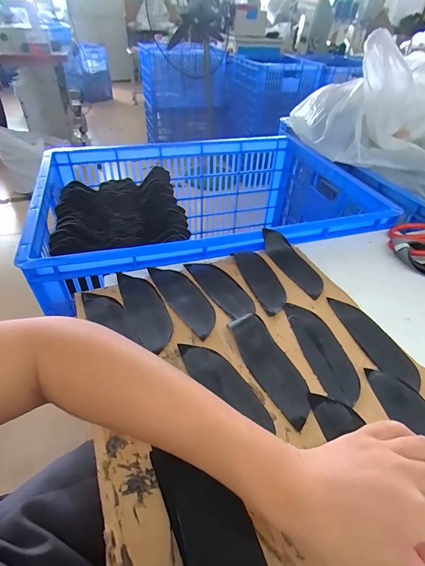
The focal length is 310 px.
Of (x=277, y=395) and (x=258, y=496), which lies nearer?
(x=258, y=496)

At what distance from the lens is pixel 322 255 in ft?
1.745

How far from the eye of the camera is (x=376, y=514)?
18.5cm

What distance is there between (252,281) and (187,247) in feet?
0.386

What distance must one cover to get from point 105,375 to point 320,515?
166 mm

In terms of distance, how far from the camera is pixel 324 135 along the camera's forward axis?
2.565 feet

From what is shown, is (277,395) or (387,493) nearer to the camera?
(387,493)

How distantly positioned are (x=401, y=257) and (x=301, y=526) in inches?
17.90

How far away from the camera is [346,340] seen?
0.383 m

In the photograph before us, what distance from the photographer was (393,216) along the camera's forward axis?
589 millimetres

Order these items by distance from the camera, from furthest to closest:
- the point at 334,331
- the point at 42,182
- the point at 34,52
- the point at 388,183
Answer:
the point at 34,52 → the point at 388,183 → the point at 42,182 → the point at 334,331

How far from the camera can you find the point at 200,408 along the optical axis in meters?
0.219

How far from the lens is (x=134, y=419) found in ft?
0.726

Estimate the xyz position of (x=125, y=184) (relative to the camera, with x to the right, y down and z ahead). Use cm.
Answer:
(-22.4, -25.6, 81.0)

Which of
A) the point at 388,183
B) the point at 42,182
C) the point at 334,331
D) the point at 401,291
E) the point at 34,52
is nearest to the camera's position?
the point at 334,331

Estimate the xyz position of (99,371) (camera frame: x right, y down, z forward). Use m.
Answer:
(-0.083, 0.065, 0.230)

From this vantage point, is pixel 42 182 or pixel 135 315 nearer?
pixel 135 315

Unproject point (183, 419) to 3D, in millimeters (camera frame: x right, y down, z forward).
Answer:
(-20, 94, 216)

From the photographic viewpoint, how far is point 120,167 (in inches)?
32.53

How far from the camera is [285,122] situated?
1039 mm

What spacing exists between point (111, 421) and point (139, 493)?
8.1cm

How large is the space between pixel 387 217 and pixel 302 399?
1.413 feet

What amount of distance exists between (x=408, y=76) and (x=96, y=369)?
86.8 centimetres
